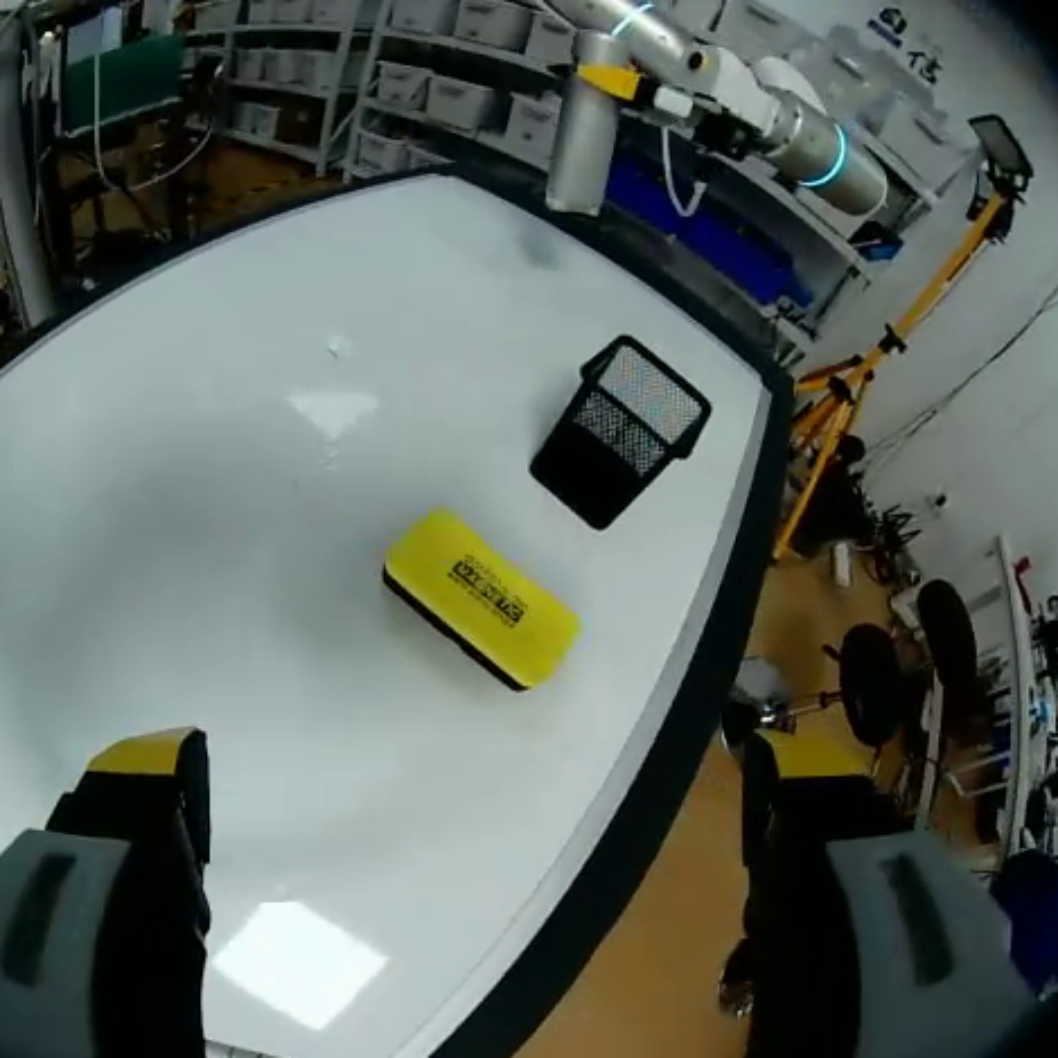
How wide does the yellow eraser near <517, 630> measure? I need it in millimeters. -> 51 millimeters, roughly.
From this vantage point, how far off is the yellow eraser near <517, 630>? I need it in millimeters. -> It's roughly 251 millimeters from the lens.
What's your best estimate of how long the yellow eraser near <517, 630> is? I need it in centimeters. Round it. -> Approximately 11 centimeters.
